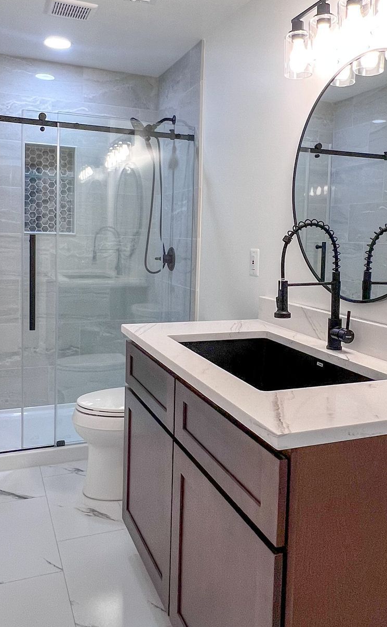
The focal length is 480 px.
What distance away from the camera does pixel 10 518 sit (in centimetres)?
209

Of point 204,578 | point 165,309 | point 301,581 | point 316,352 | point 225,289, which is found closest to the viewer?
point 301,581

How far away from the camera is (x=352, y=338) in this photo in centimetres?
161

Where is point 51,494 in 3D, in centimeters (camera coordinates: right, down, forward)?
(-70, 86, 232)

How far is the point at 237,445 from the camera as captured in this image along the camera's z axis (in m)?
1.12

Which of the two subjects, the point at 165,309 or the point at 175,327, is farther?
the point at 165,309

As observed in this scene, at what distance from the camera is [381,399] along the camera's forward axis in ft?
3.90

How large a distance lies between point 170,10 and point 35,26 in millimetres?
741

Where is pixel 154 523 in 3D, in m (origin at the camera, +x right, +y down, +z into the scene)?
(-0.15, 0.68, 1.67)

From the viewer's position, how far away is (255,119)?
7.07ft

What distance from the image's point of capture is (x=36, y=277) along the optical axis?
2.54 meters

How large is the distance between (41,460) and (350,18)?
242cm

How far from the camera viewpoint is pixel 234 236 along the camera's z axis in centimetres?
238

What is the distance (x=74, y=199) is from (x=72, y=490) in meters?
1.50

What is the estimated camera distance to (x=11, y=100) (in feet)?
9.24

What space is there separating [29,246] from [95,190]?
48cm

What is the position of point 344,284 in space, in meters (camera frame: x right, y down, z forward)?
(0.49, -0.11, 1.72)

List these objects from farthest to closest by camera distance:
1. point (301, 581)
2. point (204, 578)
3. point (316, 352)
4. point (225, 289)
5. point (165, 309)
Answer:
point (165, 309) > point (225, 289) > point (316, 352) > point (204, 578) > point (301, 581)

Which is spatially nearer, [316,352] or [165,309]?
[316,352]

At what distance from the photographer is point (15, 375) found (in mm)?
3042

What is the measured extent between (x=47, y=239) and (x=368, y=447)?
77.7 inches

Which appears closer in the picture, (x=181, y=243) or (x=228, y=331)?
(x=228, y=331)

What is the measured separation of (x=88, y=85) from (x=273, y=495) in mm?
2850
